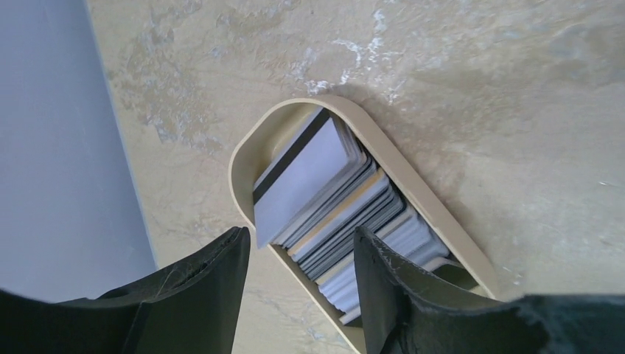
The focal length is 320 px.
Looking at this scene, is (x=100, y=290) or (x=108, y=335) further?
(x=100, y=290)

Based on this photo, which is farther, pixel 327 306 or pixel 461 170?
pixel 327 306

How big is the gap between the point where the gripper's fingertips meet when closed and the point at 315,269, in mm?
65

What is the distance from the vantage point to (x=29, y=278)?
0.283m

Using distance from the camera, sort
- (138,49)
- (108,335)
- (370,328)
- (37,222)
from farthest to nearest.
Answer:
(37,222), (138,49), (370,328), (108,335)

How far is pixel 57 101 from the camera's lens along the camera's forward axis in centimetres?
29.4

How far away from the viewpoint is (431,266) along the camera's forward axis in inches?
6.76

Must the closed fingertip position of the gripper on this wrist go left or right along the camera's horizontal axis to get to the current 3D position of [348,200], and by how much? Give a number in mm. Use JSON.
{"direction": "right", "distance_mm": 26}

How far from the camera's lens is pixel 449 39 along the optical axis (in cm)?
17.2

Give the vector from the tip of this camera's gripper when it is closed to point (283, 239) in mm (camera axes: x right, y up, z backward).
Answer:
(-14, -13, -54)

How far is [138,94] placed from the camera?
279 millimetres

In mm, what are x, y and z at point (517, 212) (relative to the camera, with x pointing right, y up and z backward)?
(118, -19, -186)

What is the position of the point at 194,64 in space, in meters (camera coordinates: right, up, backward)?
(-0.096, 0.090, -0.245)

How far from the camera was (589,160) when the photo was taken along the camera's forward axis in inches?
6.45

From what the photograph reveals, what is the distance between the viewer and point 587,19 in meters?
0.147

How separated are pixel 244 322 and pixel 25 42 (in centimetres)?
32.2

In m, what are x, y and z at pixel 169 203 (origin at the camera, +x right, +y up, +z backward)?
(-0.145, -0.023, -0.309)

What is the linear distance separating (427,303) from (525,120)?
15.1cm

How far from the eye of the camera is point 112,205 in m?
0.344

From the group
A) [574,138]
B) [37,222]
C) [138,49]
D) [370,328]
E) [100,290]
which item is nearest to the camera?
[370,328]

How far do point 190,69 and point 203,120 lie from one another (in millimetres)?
40

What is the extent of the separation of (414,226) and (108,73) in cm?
29.6

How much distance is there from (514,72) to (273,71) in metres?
0.147

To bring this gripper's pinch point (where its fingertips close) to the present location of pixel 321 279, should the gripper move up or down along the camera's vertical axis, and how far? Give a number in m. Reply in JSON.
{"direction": "down", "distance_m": 0.040}

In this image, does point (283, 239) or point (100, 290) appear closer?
point (283, 239)

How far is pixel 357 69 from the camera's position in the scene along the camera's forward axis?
0.646 feet

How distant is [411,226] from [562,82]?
105mm
